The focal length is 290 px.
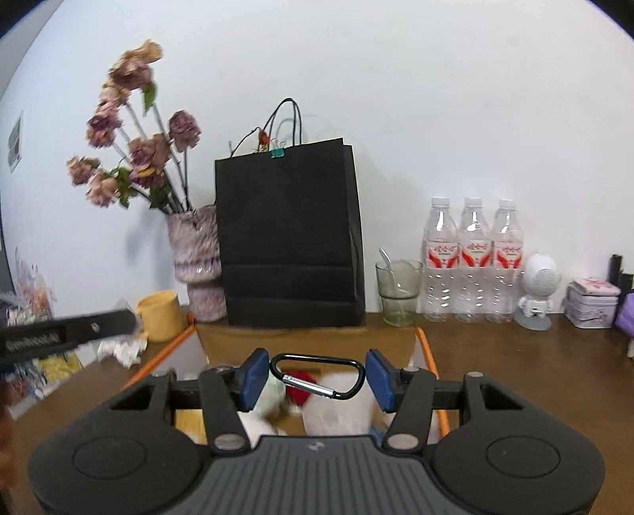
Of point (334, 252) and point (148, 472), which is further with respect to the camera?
point (334, 252)

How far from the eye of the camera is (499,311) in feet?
1.598

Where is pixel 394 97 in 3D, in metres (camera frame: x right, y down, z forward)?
(0.141, -0.346, 0.452)

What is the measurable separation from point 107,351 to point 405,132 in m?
0.711

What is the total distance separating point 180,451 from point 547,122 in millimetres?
659

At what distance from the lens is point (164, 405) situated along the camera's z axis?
0.228 ft

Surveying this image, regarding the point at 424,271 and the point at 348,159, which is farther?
the point at 424,271

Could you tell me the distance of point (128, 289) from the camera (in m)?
0.840

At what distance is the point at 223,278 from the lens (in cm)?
54.8

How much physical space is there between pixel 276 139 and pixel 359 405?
0.498 m

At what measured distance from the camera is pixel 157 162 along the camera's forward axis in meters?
0.430

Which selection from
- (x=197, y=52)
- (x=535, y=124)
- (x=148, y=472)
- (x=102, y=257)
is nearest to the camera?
(x=148, y=472)

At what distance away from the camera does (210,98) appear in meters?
0.547

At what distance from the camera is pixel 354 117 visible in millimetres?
488

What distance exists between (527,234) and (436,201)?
20.4 centimetres

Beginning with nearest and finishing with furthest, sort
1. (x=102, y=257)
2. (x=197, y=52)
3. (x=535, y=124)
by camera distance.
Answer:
(x=535, y=124), (x=197, y=52), (x=102, y=257)

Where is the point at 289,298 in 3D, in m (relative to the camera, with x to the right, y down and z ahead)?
(-0.051, 0.024, 0.519)

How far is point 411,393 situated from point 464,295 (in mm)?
483

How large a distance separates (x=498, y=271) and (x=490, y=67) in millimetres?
394

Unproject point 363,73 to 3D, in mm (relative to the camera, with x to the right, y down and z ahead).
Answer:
(86, -400, 450)

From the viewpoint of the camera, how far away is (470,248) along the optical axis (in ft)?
1.494

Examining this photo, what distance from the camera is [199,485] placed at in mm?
41

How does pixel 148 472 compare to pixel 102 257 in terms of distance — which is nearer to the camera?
pixel 148 472
